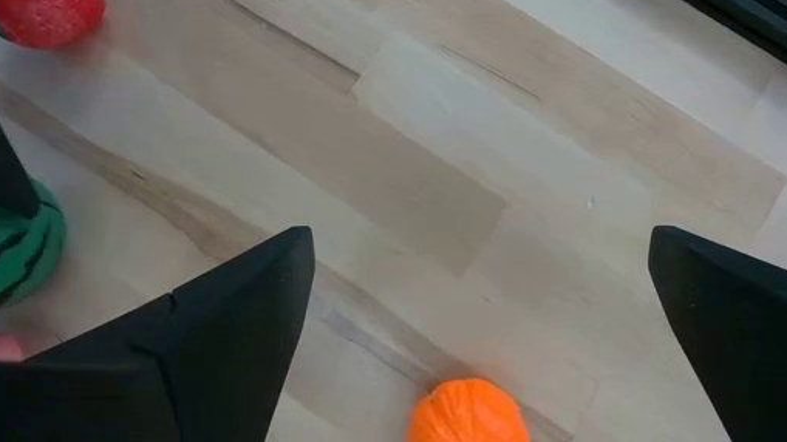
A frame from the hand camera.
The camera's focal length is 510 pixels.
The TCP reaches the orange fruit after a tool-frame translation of 0.004 metres left, 0.111 metres down and 0.061 metres forward.
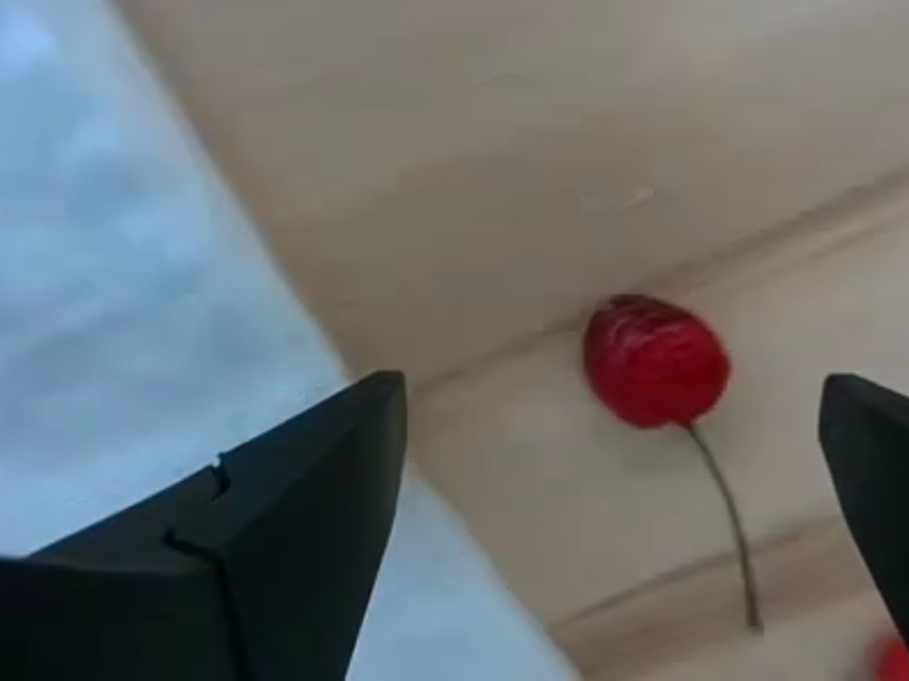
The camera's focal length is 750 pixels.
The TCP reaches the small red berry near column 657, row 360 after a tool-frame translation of 0.006 metres right, 0.005 metres up and 0.005 metres forward.
